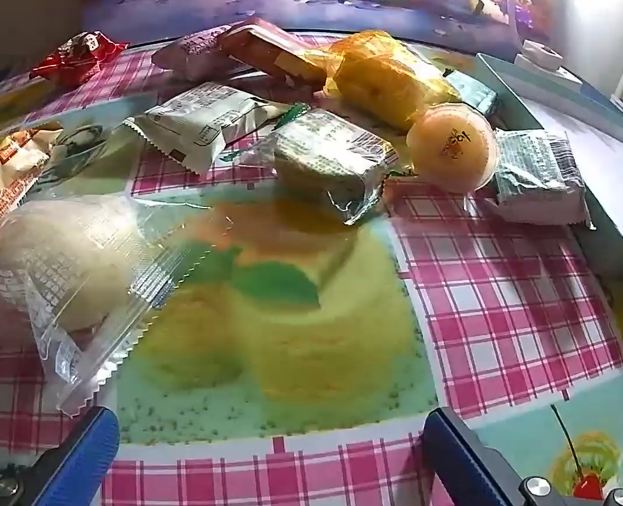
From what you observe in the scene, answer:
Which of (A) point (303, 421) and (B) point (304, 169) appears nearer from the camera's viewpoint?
(A) point (303, 421)

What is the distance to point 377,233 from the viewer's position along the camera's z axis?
0.528ft

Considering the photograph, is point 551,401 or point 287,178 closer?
point 551,401

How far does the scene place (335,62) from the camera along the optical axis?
0.724 feet

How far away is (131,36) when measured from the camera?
309 mm

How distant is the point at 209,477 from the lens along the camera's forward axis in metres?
0.092

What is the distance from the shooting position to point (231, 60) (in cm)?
23.4

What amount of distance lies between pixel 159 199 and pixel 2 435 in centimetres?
13.0

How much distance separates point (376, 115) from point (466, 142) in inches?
2.66

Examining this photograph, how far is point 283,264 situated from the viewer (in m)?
0.145

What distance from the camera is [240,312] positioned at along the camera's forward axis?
13.0cm

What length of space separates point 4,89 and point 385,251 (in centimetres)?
46.7

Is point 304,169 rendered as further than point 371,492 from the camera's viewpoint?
Yes

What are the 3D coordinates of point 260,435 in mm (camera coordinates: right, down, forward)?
(-15, 58, 103)

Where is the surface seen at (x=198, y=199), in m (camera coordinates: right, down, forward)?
(-0.053, -0.027, 0.165)

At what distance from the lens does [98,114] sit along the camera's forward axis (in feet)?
0.720

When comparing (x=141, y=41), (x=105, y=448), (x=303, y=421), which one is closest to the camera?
(x=105, y=448)

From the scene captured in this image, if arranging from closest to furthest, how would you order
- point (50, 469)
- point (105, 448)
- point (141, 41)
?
point (50, 469)
point (105, 448)
point (141, 41)

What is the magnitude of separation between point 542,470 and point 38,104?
429 millimetres

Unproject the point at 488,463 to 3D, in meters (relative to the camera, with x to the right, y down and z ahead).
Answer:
(0.047, 0.050, 0.071)

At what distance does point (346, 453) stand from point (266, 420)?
0.029 meters

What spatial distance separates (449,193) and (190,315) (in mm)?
146

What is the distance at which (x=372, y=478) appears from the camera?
0.317ft
